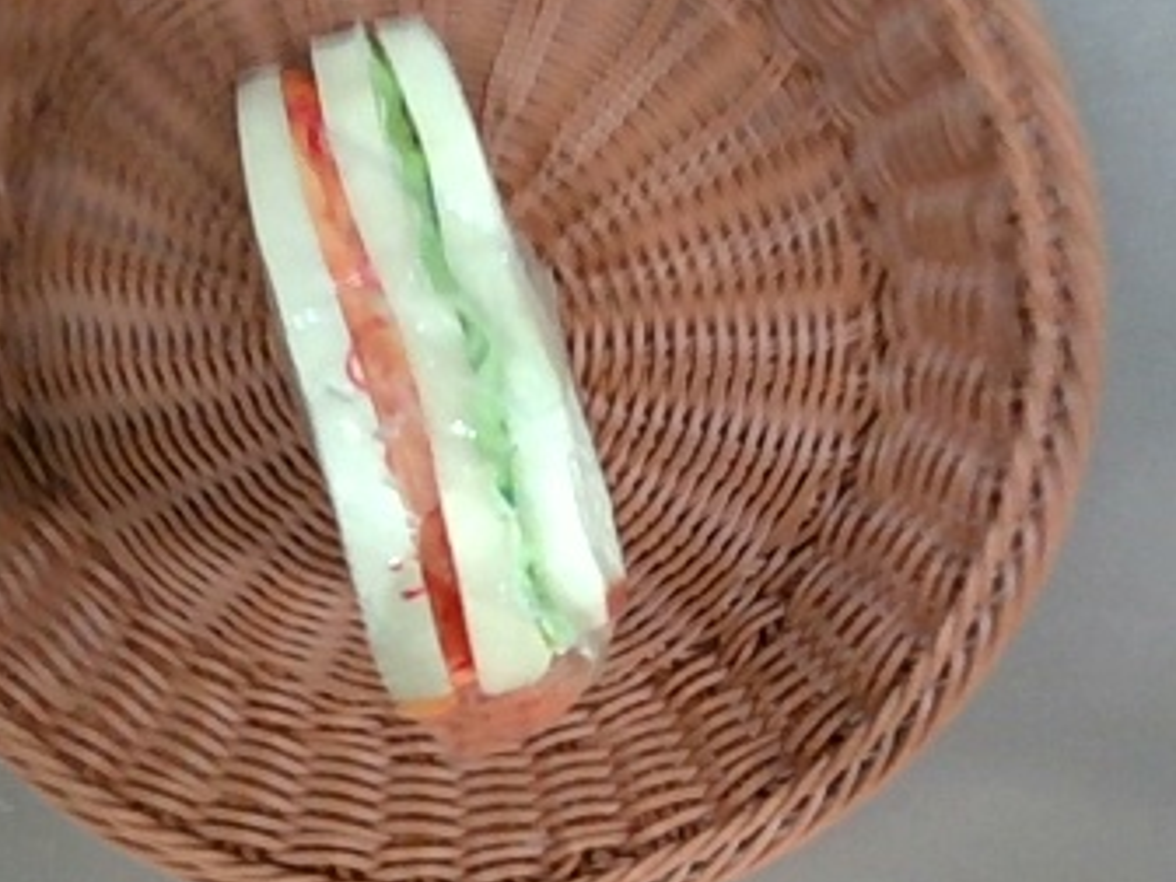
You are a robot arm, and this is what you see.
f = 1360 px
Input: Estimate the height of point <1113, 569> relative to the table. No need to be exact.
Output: roughly 0 mm
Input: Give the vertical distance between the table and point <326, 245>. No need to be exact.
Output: roughly 85 mm
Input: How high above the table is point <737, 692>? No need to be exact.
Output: roughly 28 mm
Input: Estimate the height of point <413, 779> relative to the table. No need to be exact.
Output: roughly 29 mm
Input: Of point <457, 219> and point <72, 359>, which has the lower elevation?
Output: point <72, 359>
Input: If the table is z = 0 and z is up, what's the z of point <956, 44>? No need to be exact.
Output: roughly 46 mm
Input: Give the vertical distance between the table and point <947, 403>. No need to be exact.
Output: roughly 30 mm
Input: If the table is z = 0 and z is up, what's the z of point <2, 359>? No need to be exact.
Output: roughly 15 mm
